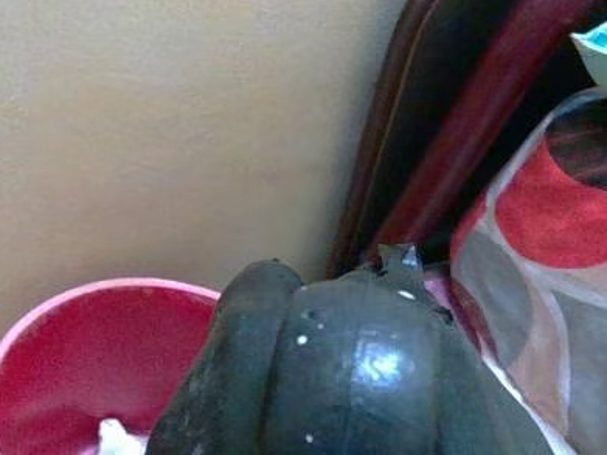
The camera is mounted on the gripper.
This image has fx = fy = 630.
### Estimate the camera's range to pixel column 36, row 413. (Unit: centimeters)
Close to 60 centimeters.

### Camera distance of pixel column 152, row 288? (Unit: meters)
Estimated at 0.60 meters.

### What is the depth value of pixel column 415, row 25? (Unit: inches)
21 inches or so.

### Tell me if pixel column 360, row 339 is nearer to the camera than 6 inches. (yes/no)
Yes.

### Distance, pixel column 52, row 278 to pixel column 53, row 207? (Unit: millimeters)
Best guess: 99 millimeters.

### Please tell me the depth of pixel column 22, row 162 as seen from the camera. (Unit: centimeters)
Depth: 51 centimeters.

